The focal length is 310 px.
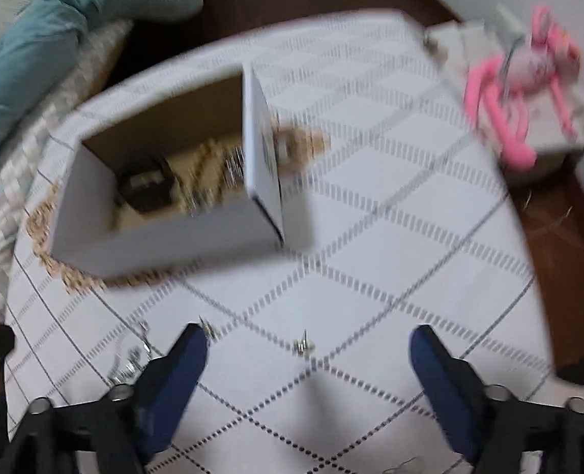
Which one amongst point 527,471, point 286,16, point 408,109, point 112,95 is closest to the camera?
point 527,471

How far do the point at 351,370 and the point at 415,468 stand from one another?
0.081 m

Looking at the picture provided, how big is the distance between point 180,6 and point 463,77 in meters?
0.974

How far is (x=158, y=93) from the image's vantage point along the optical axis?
341 millimetres

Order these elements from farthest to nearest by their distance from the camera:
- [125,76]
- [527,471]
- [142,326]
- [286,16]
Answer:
[125,76], [286,16], [142,326], [527,471]

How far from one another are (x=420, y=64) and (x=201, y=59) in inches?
10.56

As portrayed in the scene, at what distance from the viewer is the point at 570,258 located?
0.524 metres

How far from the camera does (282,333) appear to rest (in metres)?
0.200

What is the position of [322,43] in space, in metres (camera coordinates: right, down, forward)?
(0.032, -0.221, 0.310)

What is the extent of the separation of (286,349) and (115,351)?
0.488 feet

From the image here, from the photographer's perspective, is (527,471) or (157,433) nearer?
(157,433)

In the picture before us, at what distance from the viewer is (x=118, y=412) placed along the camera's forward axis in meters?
0.064

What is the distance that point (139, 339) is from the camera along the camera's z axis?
0.724 ft

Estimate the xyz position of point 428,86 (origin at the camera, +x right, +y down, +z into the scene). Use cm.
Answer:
(12.8, -14.4, 25.4)

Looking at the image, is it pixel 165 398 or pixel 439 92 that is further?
pixel 439 92

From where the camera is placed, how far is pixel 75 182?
0.748 ft

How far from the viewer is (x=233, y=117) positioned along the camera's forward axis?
0.834 ft

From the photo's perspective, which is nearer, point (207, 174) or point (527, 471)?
point (527, 471)

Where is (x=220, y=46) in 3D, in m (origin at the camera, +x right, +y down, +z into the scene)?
(-0.097, -0.252, 0.354)

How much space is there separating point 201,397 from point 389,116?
268 millimetres

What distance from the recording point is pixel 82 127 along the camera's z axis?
1.206 feet

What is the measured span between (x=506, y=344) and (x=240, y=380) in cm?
17.9

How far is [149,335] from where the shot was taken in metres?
0.220
